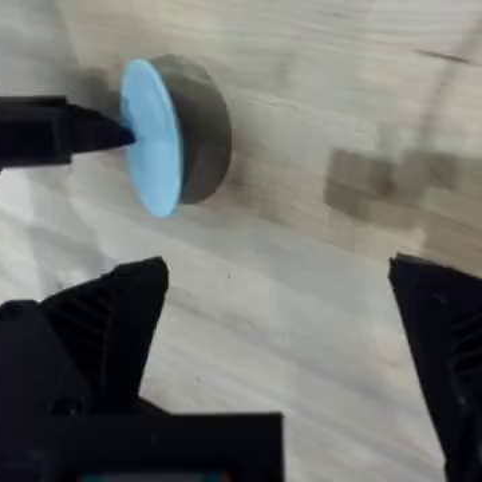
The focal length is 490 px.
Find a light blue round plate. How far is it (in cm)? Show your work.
Position in the image: (154, 154)
Opposite edges: (144, 60), (161, 216)
Size in the image = sqrt((161 - 144)^2 + (216 - 60)^2) = 157 px
Physical size: about 11.1 cm
Depth = focal length * physical size / size in the image = 490 * 11.1 / 157 = 34.6 cm
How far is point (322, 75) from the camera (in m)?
0.31
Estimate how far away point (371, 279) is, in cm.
34.3
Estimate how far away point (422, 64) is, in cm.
28.5
